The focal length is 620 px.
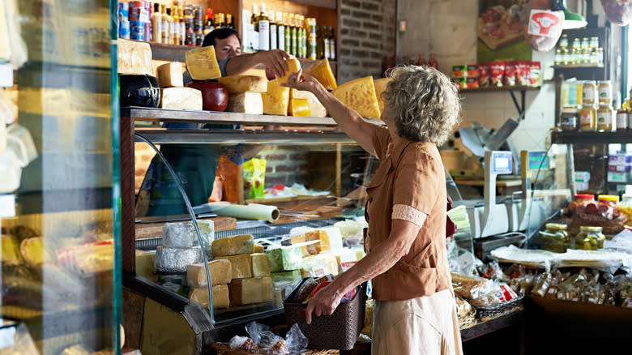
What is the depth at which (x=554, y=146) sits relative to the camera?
148 inches

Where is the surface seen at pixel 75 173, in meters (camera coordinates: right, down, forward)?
(-0.37, -0.01, 0.95)

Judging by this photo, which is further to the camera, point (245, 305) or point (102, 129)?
point (245, 305)

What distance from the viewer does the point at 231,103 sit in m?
2.33

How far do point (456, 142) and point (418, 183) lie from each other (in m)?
5.06

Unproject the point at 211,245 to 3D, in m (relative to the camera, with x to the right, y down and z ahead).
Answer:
(-0.39, 0.25, 2.31)

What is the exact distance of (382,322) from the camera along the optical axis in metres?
1.88

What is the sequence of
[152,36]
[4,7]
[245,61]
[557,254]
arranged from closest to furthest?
[4,7], [245,61], [557,254], [152,36]

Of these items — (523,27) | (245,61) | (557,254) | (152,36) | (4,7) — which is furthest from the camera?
(523,27)

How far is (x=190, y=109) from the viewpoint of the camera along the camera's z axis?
216cm

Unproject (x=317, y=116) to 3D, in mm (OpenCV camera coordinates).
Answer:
(5, -258, 2619)

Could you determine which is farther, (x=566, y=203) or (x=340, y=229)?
(x=566, y=203)

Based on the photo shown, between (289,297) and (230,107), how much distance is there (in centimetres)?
80

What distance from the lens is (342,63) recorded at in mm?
6109

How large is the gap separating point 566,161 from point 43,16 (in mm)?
3450

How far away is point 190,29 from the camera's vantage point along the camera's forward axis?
476 cm

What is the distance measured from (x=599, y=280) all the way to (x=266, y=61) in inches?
80.9

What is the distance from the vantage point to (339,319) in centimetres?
183

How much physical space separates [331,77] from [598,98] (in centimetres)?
204

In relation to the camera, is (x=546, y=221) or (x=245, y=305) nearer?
(x=245, y=305)

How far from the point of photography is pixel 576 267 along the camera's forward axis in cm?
332

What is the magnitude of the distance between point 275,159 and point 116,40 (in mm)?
1862

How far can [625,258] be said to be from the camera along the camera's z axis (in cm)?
326
